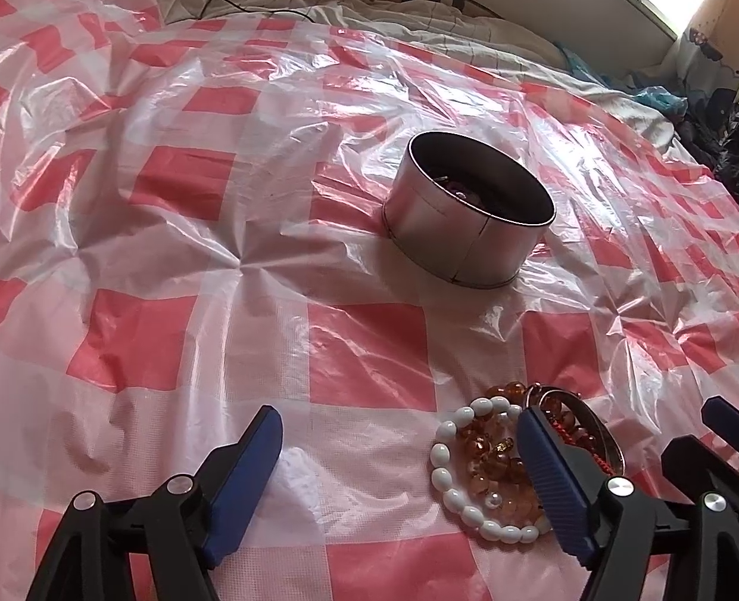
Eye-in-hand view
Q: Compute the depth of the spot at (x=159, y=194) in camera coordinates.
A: 18.0 centimeters
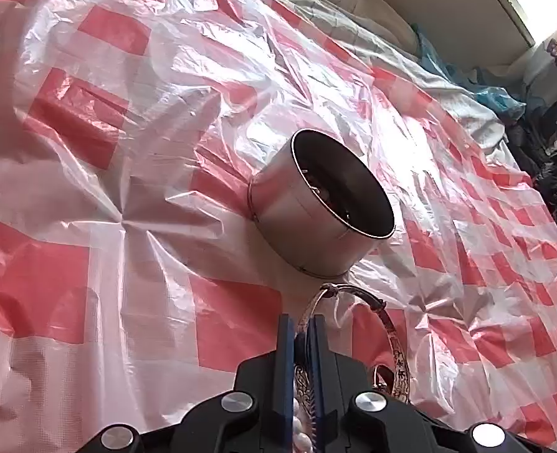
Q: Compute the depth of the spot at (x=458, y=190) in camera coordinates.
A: 57.4 centimeters
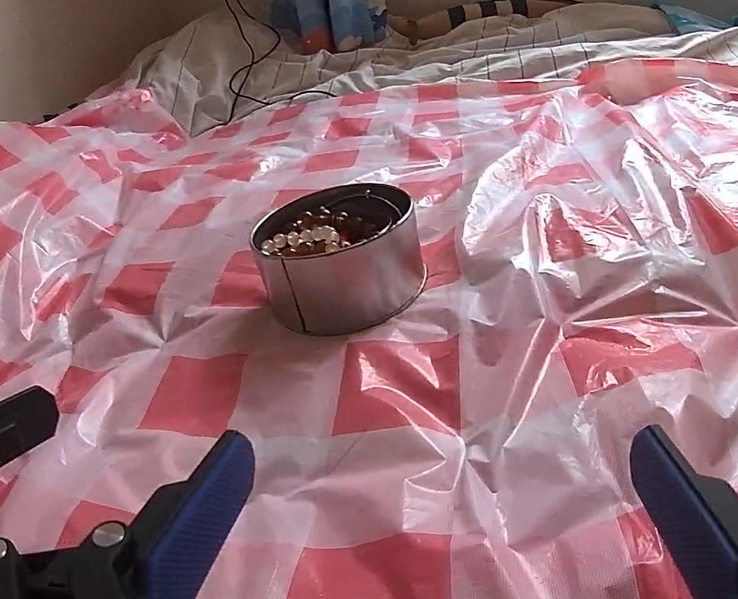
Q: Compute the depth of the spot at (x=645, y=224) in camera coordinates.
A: 25.1 centimeters
